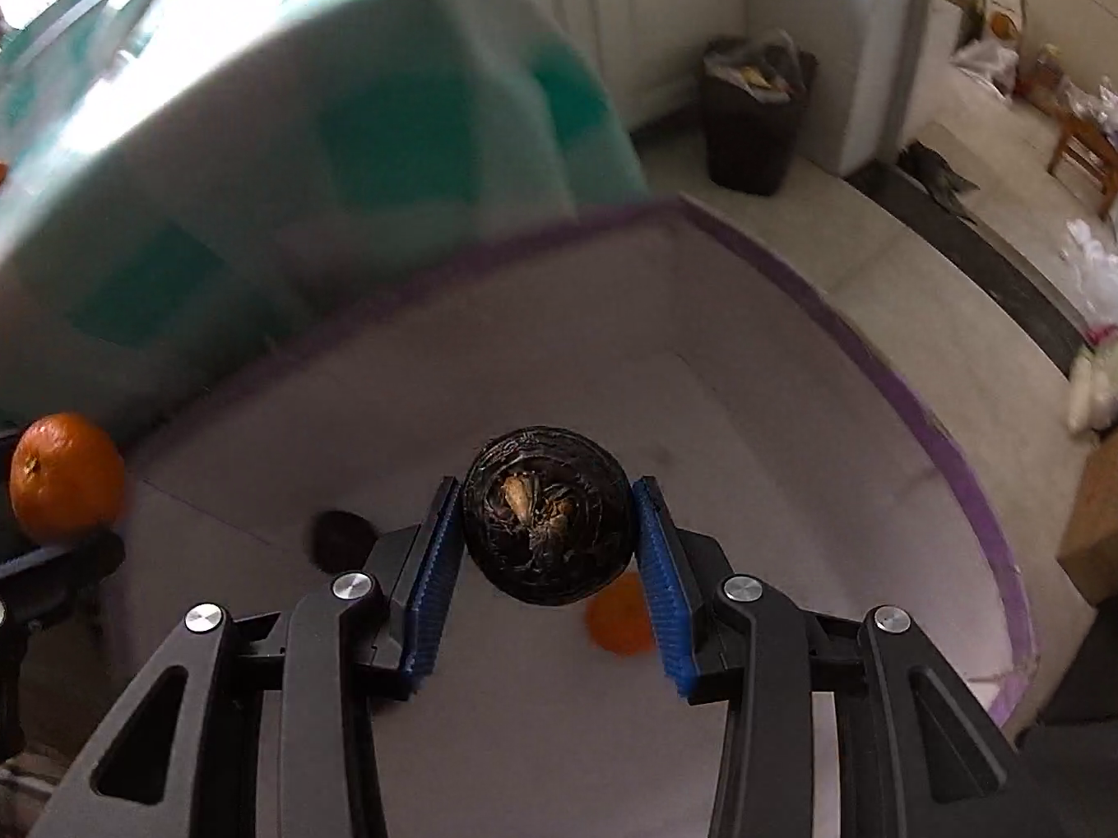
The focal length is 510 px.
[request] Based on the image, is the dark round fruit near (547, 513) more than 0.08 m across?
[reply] No
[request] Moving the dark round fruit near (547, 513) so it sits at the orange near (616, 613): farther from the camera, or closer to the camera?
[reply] Farther
